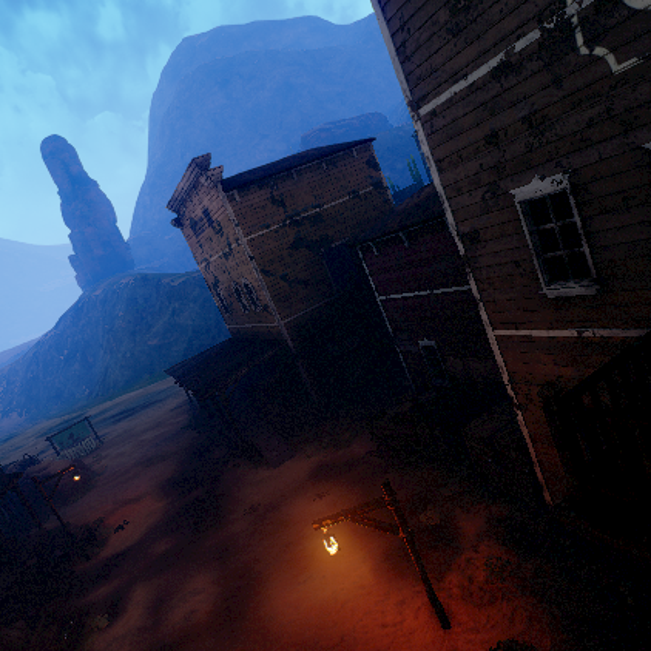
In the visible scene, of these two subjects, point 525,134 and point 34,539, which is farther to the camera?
point 34,539

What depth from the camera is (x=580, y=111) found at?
605 centimetres

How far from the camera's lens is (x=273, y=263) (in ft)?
73.4

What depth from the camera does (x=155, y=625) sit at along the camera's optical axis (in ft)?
43.5

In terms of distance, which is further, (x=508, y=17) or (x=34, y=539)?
(x=34, y=539)

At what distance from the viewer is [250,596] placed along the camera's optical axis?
12.8 meters

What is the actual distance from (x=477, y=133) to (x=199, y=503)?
17.5 m

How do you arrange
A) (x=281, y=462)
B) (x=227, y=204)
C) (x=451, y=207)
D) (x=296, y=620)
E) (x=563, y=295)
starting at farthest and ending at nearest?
(x=227, y=204) > (x=281, y=462) > (x=296, y=620) > (x=451, y=207) > (x=563, y=295)

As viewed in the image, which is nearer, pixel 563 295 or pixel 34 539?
pixel 563 295

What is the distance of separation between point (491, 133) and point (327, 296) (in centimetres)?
1641

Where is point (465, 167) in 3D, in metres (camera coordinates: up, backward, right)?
(2.50, -7.96, 2.23)

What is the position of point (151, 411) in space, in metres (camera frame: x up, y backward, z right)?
(-7.42, -42.15, -14.81)

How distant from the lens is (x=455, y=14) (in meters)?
6.99

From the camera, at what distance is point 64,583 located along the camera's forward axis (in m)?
17.5

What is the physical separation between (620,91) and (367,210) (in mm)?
19123

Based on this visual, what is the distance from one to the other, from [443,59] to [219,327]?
2282 inches

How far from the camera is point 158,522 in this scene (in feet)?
64.7

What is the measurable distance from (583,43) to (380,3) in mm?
3668

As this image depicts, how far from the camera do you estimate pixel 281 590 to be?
12462mm

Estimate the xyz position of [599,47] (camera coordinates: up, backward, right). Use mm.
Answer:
(3077, -5596, 3046)

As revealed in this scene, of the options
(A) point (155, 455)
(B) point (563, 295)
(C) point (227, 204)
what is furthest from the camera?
(A) point (155, 455)

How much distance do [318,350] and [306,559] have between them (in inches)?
389

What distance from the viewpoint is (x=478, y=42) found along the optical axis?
22.6 ft
